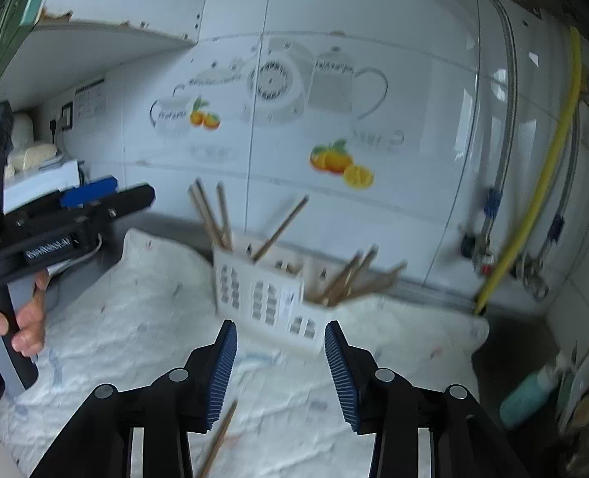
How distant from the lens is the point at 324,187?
0.394m

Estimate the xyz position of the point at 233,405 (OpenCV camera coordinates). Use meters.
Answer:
(-0.077, 0.215, 0.277)

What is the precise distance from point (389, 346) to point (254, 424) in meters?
0.267

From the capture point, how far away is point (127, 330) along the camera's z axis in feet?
1.139

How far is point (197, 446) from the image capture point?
0.700 feet

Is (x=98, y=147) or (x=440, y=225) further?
(x=98, y=147)

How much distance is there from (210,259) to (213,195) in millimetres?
123

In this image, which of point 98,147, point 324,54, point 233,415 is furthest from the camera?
point 98,147

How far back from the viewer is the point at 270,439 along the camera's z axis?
0.242m

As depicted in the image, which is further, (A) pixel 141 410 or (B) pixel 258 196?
(B) pixel 258 196

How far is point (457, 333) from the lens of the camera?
1.224 feet

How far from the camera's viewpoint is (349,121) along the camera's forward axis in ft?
1.122

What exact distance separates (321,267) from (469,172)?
272 millimetres

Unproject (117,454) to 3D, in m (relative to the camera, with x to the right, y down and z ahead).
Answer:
(-0.045, 0.055, 0.036)

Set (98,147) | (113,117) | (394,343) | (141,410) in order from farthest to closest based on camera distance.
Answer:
(98,147) > (113,117) > (394,343) > (141,410)

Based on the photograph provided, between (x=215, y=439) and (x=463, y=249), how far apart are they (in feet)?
1.473

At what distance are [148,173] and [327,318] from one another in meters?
0.460

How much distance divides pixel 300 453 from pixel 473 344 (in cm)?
36.7

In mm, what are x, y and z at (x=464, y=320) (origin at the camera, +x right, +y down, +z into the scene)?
(300, 133, 361)

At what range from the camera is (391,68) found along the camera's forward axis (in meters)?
0.289

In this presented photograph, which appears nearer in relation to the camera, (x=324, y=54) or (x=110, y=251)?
(x=324, y=54)

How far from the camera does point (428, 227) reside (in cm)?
36.7

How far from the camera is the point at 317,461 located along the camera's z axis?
219 mm
